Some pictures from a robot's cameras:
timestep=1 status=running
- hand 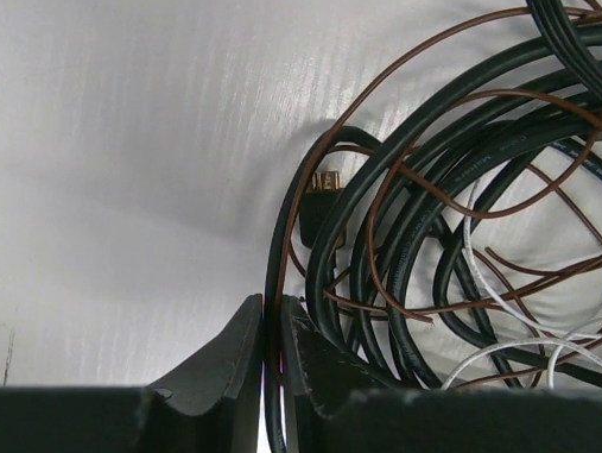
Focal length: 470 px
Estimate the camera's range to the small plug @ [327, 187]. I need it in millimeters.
153 mm or so.

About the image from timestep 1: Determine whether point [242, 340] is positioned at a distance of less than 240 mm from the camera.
yes

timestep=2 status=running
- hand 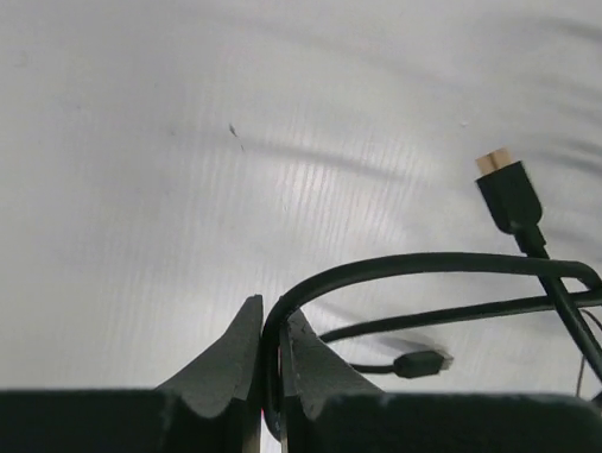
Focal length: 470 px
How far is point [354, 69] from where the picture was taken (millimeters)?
It's about 274 mm away.

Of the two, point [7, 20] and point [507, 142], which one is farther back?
It's point [507, 142].

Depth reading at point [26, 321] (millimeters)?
It's 270 mm away.

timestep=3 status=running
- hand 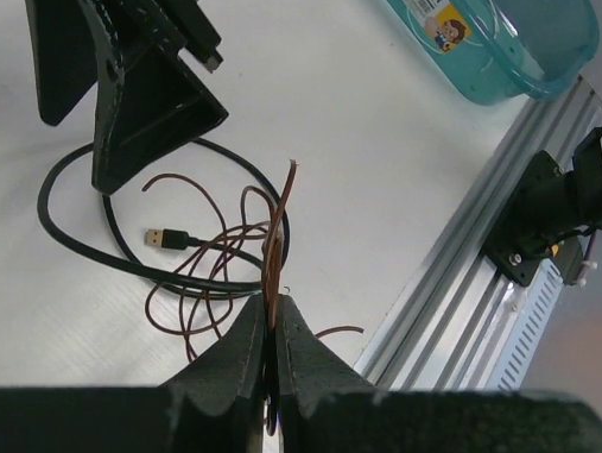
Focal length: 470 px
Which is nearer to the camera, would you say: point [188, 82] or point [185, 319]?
Point [188, 82] is closer to the camera.

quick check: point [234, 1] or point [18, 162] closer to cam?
Point [18, 162] is closest.

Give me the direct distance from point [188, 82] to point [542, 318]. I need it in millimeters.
Just about 495 mm.

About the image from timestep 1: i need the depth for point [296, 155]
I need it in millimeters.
153 mm.

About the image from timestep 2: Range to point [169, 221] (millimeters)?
About 273 mm.

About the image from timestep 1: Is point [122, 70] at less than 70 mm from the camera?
no

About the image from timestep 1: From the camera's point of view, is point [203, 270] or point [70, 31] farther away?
The farther one is point [203, 270].

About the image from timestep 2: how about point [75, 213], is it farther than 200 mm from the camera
yes

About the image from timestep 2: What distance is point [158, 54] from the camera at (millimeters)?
The camera is 256 mm from point [158, 54].

